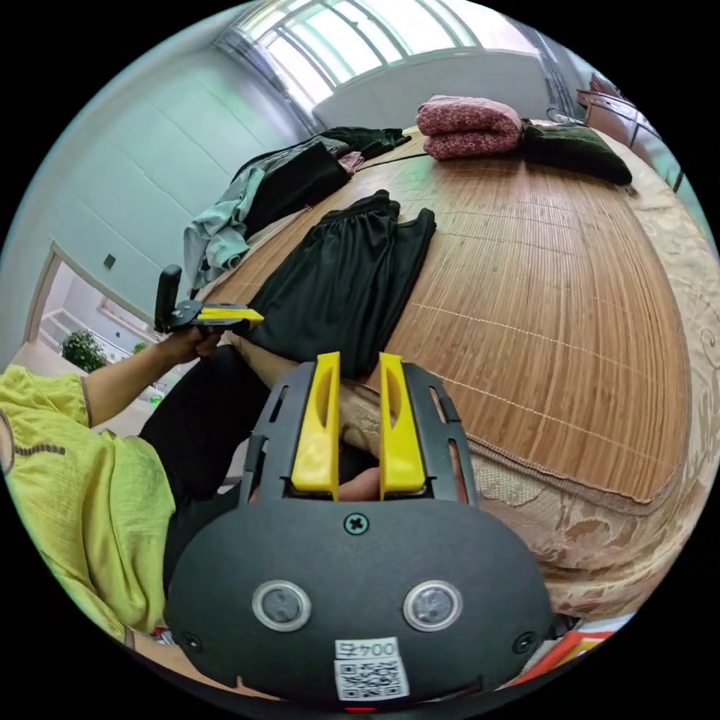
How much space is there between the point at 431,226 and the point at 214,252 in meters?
1.000

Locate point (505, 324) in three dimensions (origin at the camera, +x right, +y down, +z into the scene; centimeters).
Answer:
(17.7, -4.7, 21.4)

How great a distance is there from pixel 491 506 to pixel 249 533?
214 millimetres

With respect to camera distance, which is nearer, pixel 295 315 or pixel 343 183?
pixel 295 315

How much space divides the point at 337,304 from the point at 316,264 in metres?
0.168

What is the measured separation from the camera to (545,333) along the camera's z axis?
18.4 cm

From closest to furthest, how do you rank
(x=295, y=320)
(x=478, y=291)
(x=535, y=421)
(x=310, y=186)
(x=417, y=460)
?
(x=417, y=460) < (x=535, y=421) < (x=478, y=291) < (x=295, y=320) < (x=310, y=186)

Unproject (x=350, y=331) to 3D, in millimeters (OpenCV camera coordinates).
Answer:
(-13, -46, 293)

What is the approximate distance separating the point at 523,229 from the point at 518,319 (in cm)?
21.2

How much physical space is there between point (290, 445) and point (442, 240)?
1.300ft

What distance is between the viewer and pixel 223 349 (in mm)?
574

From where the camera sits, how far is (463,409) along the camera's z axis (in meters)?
0.200

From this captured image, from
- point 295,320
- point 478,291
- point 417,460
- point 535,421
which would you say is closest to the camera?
point 417,460

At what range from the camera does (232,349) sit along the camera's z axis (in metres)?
0.582

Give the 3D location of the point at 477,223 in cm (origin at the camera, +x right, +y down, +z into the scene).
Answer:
(22.3, -26.4, 30.7)

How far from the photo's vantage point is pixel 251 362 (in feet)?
1.623

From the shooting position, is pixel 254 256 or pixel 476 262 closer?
pixel 476 262

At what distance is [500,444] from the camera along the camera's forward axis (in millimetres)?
166

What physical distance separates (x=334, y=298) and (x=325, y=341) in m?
0.083

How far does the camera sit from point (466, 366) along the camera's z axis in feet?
0.715

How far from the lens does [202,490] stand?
44.1 centimetres

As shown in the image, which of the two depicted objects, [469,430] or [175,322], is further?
[175,322]

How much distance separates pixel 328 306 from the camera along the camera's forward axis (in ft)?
1.094
